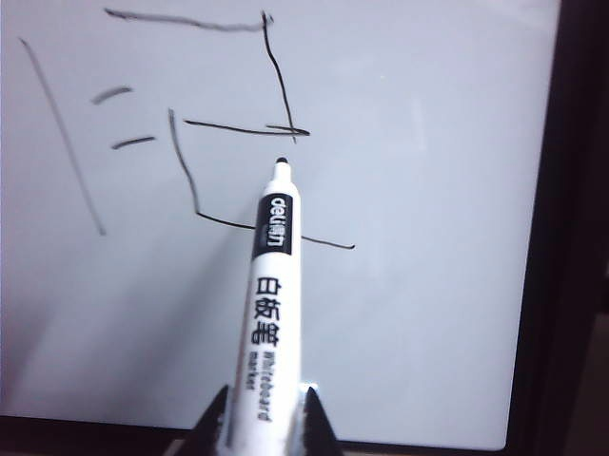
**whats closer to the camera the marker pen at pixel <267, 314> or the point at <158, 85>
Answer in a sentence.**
The marker pen at pixel <267, 314> is closer to the camera.

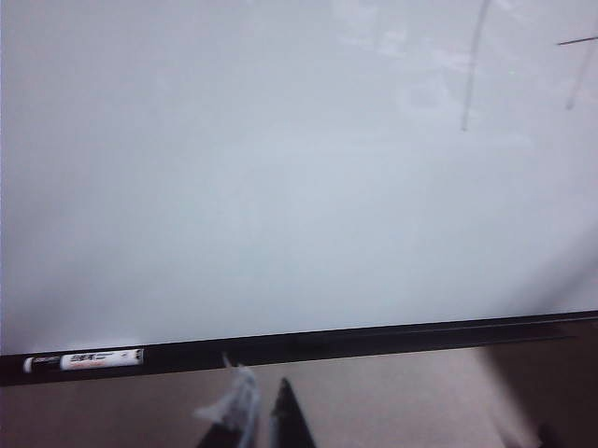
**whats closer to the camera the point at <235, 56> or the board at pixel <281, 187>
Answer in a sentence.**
The point at <235, 56> is closer to the camera.

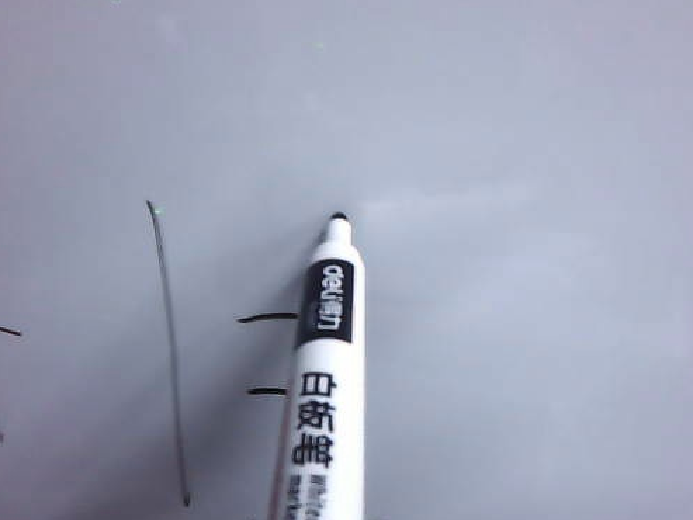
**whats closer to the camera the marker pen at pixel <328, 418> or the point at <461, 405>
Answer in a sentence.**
The marker pen at pixel <328, 418> is closer to the camera.

